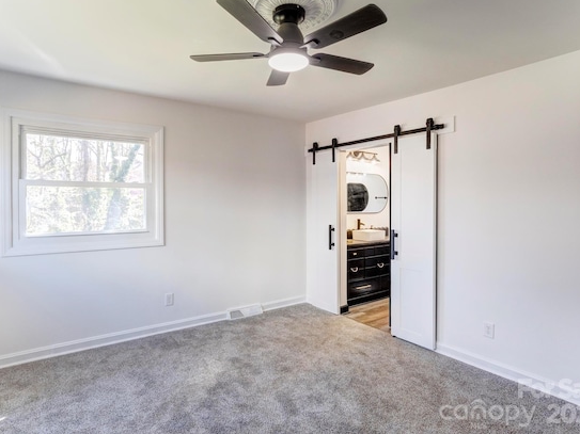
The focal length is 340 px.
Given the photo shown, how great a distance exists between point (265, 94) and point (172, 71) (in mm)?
927

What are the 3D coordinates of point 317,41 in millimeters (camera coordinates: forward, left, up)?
(1761, -144, 922)

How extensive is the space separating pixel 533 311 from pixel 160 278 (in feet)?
11.1

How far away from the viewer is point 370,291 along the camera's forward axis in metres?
4.81

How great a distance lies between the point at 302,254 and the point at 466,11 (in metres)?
3.35

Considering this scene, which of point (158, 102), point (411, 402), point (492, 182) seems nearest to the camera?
point (411, 402)

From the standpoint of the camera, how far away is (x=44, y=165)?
3.00 metres

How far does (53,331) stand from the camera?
304 cm

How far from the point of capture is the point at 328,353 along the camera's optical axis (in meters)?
3.14

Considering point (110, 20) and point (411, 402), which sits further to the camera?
point (411, 402)

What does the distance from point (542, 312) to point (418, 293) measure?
39.7 inches

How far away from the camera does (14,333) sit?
2.87 metres

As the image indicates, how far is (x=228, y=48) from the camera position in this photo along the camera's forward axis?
7.76 ft

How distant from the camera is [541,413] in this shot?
2283 mm

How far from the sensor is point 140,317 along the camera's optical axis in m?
3.48

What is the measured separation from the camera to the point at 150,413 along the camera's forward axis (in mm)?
2235

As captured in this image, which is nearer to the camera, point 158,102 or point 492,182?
point 492,182

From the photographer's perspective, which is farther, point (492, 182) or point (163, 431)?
point (492, 182)

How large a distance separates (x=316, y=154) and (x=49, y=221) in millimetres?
3052

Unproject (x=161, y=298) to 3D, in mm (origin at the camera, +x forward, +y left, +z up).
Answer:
(3591, 1364, -861)

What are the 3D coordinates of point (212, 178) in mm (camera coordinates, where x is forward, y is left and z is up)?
(3874, 898, 443)

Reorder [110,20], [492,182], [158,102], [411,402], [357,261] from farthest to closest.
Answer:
1. [357,261]
2. [158,102]
3. [492,182]
4. [411,402]
5. [110,20]

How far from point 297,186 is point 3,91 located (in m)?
3.15
